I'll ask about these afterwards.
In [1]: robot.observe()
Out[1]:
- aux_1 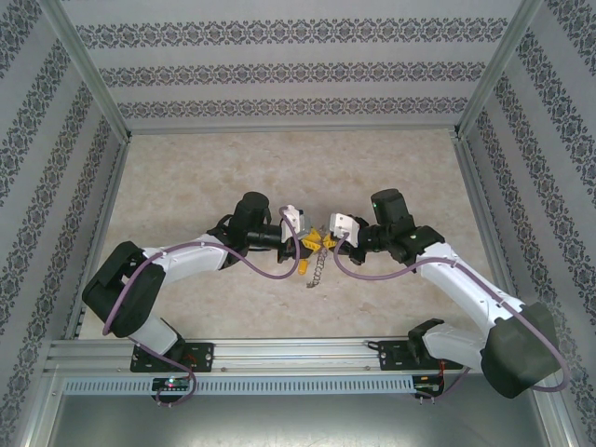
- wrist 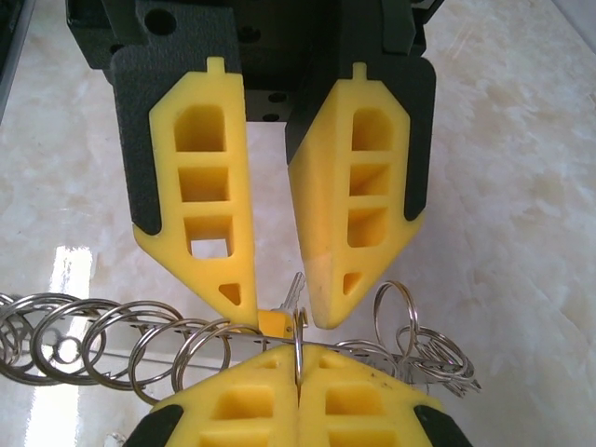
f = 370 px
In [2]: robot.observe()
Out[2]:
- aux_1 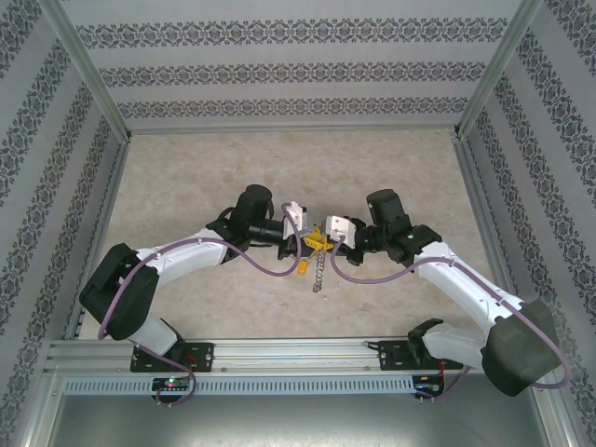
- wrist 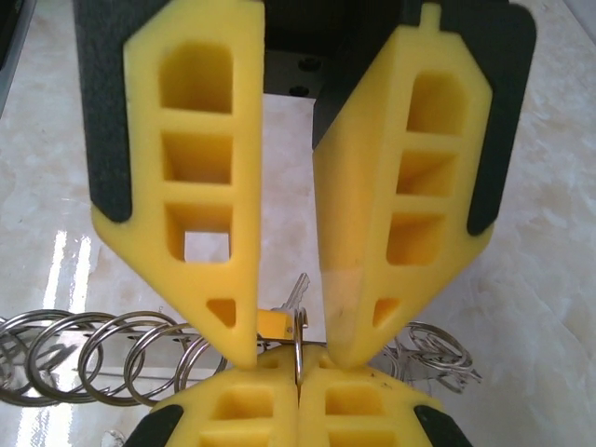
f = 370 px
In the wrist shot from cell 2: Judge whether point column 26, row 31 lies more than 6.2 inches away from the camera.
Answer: yes
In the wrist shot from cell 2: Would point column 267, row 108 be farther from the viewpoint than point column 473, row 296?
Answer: yes
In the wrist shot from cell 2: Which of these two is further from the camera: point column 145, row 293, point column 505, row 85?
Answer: That's point column 145, row 293.
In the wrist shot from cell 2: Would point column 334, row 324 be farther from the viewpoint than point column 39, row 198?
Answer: no
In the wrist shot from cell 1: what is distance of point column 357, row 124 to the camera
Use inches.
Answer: I'd say 3.6 inches.
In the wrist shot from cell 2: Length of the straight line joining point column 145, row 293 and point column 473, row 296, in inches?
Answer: About 9.8 inches.
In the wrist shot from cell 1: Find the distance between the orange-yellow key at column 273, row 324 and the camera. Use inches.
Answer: Looks like 9.7 inches.
